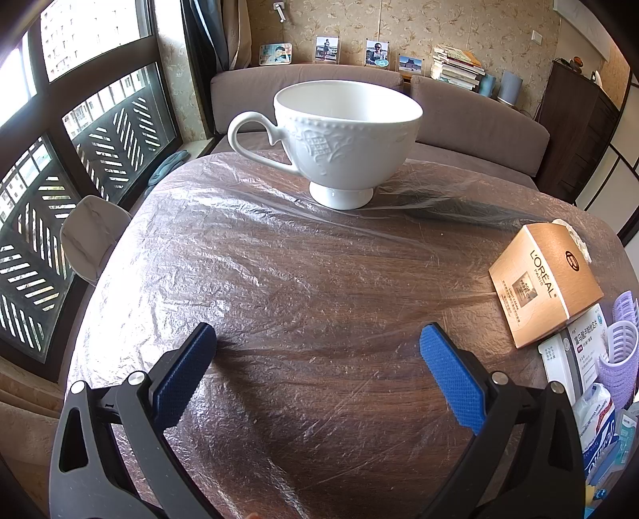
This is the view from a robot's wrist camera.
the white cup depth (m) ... 0.099
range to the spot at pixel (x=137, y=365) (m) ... 0.099
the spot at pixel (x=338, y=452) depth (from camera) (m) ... 0.082
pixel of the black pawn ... No black pawn visible
